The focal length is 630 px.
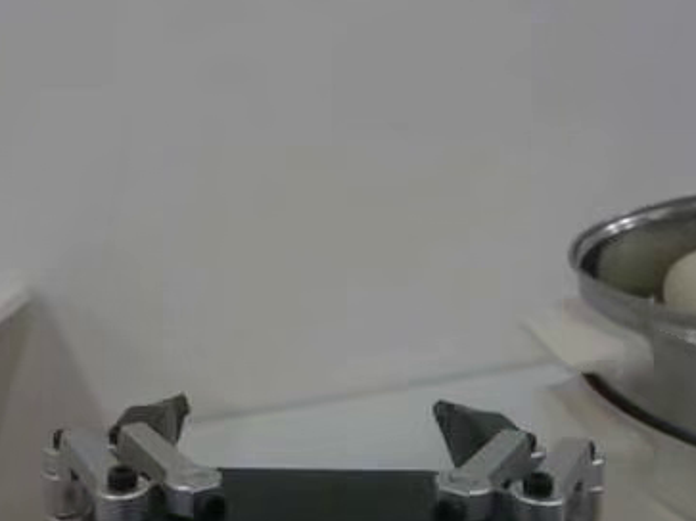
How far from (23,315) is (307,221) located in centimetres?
34.6

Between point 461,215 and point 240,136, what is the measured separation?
25.3 centimetres

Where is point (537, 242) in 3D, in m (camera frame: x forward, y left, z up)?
(0.716, -0.206, 0.020)

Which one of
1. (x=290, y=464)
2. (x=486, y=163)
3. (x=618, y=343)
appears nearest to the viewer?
(x=618, y=343)

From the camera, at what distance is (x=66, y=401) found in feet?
2.40

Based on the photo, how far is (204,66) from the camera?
641mm

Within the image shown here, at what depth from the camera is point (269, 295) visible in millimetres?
710

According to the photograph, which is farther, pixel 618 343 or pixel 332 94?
pixel 332 94

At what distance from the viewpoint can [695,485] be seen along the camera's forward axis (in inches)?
13.96

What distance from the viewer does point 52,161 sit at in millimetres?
654

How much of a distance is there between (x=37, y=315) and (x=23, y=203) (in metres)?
0.13

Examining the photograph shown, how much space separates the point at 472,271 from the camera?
2.358ft

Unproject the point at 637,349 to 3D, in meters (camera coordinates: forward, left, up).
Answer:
(0.351, -0.153, -0.047)

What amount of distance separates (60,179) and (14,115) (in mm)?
81

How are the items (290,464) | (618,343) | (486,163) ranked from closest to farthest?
(618,343) < (290,464) < (486,163)

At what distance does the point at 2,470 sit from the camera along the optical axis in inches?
29.57

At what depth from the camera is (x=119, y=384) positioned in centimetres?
72.8

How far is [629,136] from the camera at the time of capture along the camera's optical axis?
0.69 meters

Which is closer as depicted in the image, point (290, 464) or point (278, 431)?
point (290, 464)

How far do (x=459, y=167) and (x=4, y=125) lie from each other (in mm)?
489

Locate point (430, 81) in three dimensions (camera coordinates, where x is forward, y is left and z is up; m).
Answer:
(0.662, -0.084, 0.186)

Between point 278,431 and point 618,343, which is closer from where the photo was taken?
point 618,343
